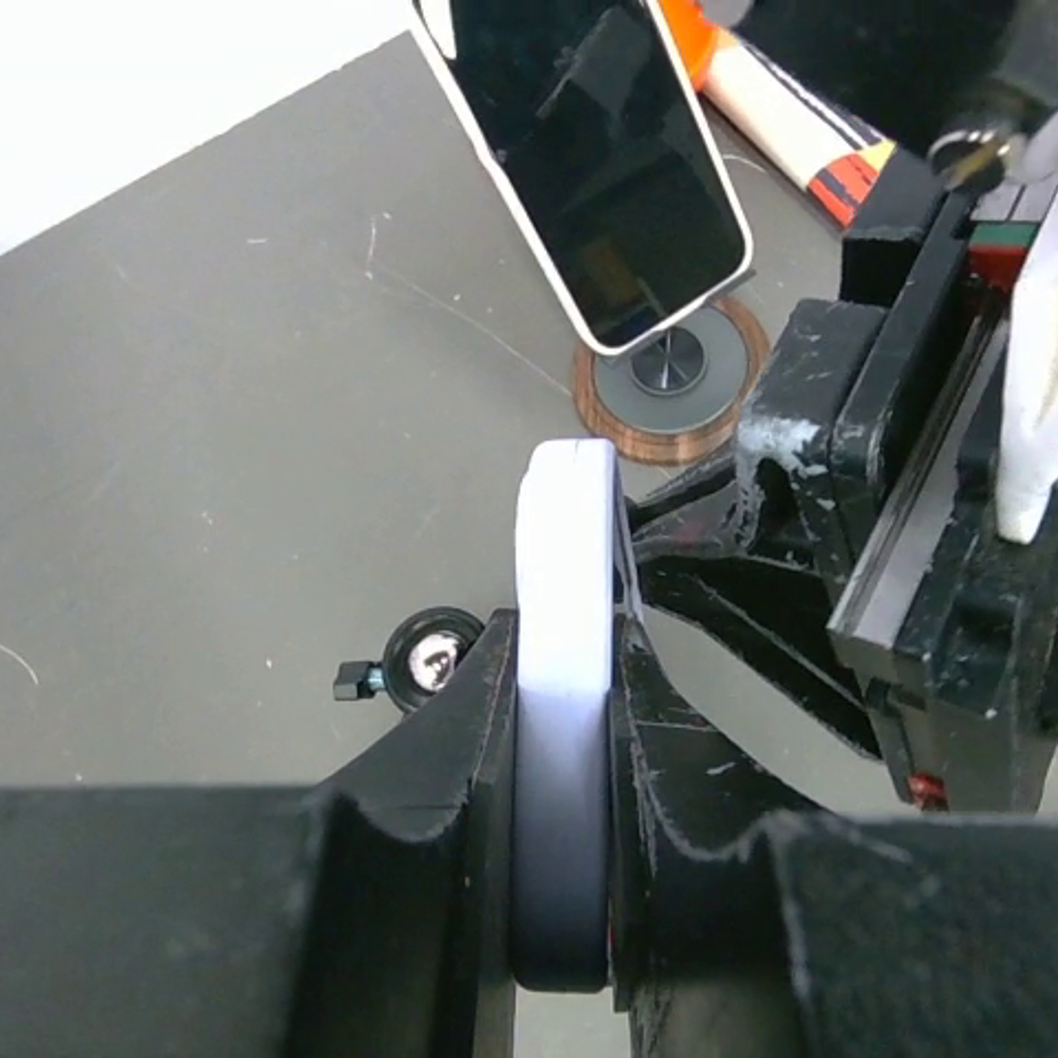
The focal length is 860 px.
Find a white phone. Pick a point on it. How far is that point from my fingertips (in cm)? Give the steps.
Where the fingertips would meet: at (561, 641), depth ≈ 14.9 cm
White phone: at (571, 98), depth ≈ 28.8 cm
Forward = object depth - fingertip depth = 28.8 - 14.9 = 13.9 cm
Right of the fingertips ≈ 0.5 cm
Down from the fingertips ≈ -16.5 cm
Straight-line distance = √(forward² + right² + down²) = √(13.9² + 0.5² + (-16.5)²) = 21.6 cm
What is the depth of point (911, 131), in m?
0.07
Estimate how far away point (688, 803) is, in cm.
7.3
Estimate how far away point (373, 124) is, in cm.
49.8
